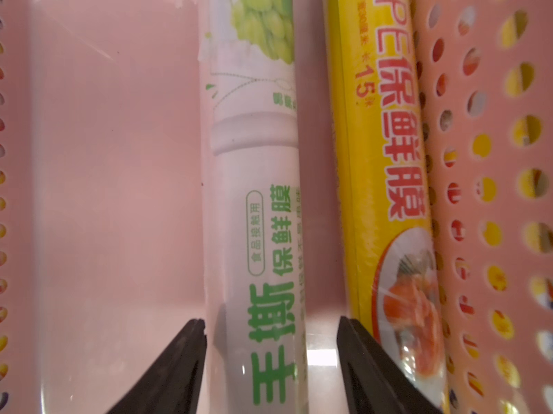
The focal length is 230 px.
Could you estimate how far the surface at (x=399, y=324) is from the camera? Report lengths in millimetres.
97 mm
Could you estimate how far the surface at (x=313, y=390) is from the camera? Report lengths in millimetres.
140 mm
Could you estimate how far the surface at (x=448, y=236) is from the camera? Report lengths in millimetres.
108 mm
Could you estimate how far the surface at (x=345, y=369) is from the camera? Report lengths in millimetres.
91 mm
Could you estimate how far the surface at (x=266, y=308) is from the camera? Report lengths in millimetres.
89 mm
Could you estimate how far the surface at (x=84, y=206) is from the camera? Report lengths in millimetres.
145 mm
